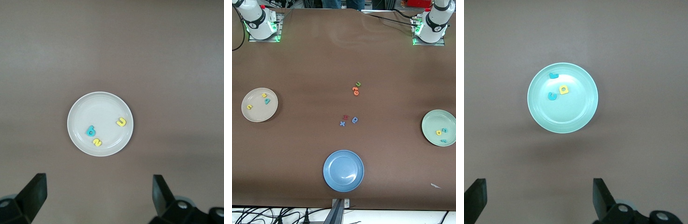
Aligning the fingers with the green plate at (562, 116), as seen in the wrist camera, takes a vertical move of 21 mm up.
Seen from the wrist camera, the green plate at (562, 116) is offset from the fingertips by 42 mm right.
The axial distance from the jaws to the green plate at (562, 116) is 373 mm.
